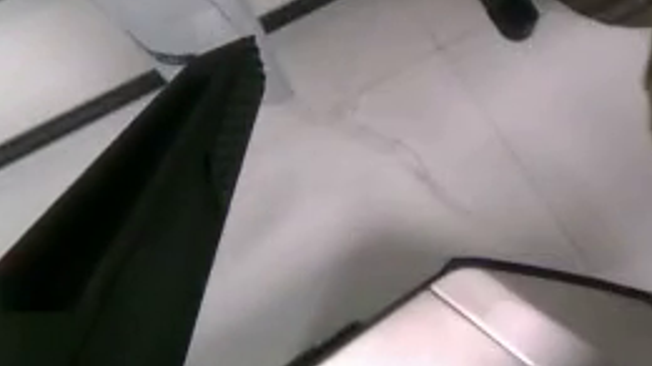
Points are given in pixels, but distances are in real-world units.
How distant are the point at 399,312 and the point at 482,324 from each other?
0.172 feet

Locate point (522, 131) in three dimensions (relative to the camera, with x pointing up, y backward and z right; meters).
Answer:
(0.051, -0.809, 0.199)

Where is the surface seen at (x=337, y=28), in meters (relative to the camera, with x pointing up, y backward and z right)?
(0.152, -0.809, 0.012)

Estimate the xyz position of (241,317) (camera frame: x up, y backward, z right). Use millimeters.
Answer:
(-114, -751, -67)

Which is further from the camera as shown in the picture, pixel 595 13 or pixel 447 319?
pixel 595 13

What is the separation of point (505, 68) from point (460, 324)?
38.4 cm

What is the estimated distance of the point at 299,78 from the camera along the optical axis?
795 mm

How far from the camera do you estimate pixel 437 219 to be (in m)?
0.78

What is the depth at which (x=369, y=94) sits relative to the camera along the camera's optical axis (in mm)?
801

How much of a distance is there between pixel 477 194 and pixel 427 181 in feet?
0.17

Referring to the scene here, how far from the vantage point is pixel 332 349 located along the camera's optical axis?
50.9 cm

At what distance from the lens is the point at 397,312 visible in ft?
1.68

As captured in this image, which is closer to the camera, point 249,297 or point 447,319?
point 447,319

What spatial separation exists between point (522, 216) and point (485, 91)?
133 millimetres

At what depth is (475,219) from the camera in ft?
2.58

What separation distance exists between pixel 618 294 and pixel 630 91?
1.195 feet

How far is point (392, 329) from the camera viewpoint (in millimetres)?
509

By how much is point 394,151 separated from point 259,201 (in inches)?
5.25

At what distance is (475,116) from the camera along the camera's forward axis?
2.645ft

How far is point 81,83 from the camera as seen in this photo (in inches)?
30.31
